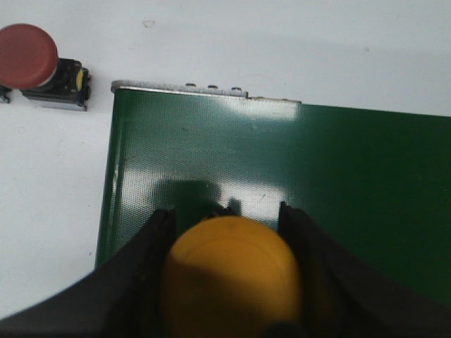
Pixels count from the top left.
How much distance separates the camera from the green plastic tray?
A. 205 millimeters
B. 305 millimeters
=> A
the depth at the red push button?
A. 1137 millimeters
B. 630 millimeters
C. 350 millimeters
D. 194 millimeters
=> D
